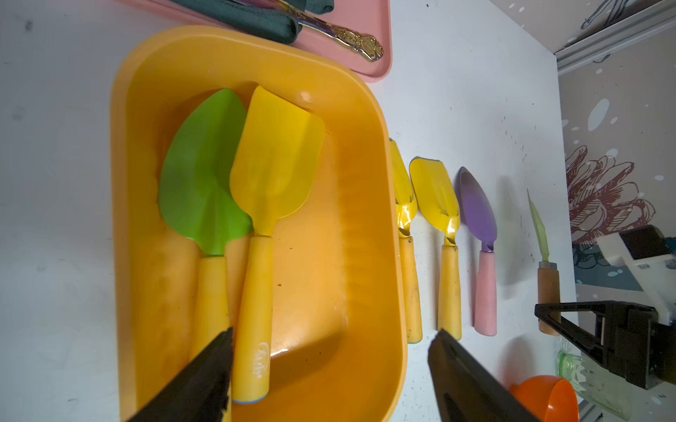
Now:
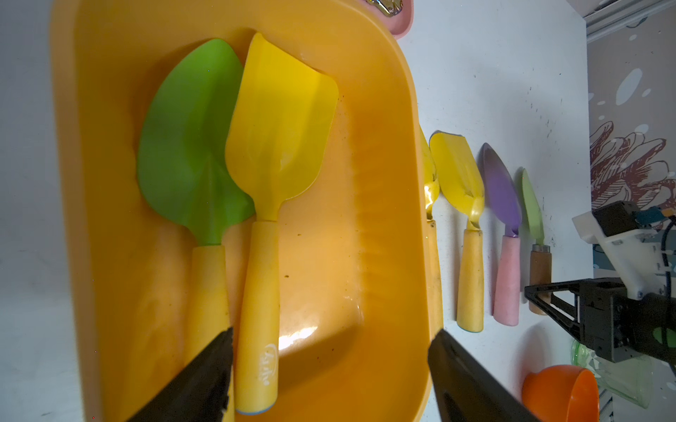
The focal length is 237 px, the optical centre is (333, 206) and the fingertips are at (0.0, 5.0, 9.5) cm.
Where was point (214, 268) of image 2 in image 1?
[217, 276]
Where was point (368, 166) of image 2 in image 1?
[351, 189]
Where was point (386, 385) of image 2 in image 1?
[365, 386]
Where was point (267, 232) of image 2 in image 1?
[262, 246]
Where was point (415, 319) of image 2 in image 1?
[390, 323]
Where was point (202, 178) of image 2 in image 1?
[209, 200]
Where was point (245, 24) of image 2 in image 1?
[249, 79]
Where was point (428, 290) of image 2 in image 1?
[400, 297]
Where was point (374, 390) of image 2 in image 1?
[355, 389]
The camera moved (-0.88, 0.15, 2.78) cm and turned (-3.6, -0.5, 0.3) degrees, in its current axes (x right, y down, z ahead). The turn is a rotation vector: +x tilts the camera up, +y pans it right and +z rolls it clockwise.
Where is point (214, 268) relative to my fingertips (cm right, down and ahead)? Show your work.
Match in image 1: (217, 276)
Lens distortion: small
Without the rotation = (217, 276) rotated by (3.6, 0.5, -0.3) degrees = (222, 260)
Shift in x = 222 - 214 = 8 px, too small to triangulate
Depth by eye ≈ 13.5 cm
Right of the camera ≈ -6.8 cm
Down from the camera ≈ 3.3 cm
From the fingertips = (right, down, depth) - fingertips = (-6.8, 3.3, 13.5) - (0.0, 5.0, 9.5) = (-6.8, -1.7, 4.0) cm
If I closed now, would that point be between the fingertips? no
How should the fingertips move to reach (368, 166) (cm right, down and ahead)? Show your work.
Match in image 1: (351, 189)
Lens distortion: small
Without the rotation = (351, 189) rotated by (3.6, 0.5, -0.3) degrees = (353, 174)
Shift in x = 353 - 368 = -15 px
Pixels from centre = 353 - 333 = 20 px
Depth = (focal length × move right - pixels from centre × move ahead) / shift = (237 × (-0.88) - 20 × 2.78) / (-15) = (-208.56 - 55.6) / (-15) = -264.16 / (-15) = 17.6 cm
Right of the camera ≈ 2.6 cm
Down from the camera ≈ -2.8 cm
From the fingertips = (right, down, depth) - fingertips = (2.6, -2.8, 17.6) - (0.0, 5.0, 9.5) = (2.6, -7.8, 8.1) cm
If I closed now, would that point be between the fingertips? no
